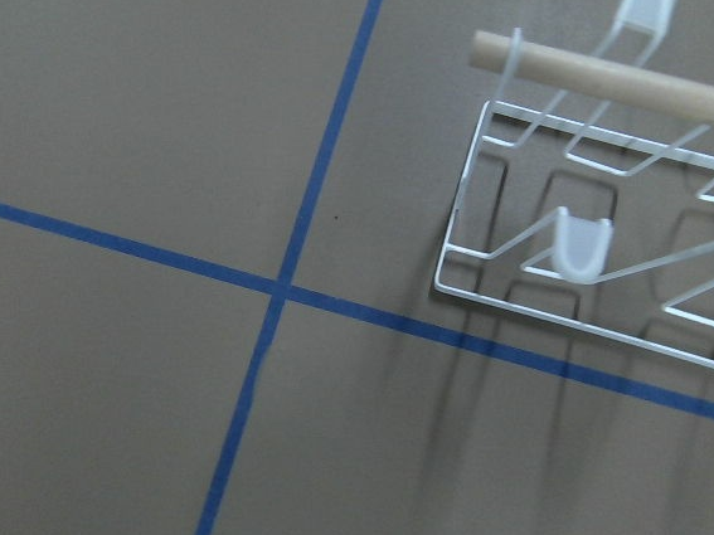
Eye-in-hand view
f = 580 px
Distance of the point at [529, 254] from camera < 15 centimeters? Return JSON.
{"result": false}
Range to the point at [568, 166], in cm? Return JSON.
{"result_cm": 38.2}
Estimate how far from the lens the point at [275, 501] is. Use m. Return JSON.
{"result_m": 0.354}
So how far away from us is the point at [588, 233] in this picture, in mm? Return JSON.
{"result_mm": 219}
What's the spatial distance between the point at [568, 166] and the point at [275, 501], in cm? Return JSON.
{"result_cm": 28.4}
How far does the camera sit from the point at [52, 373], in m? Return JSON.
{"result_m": 0.381}
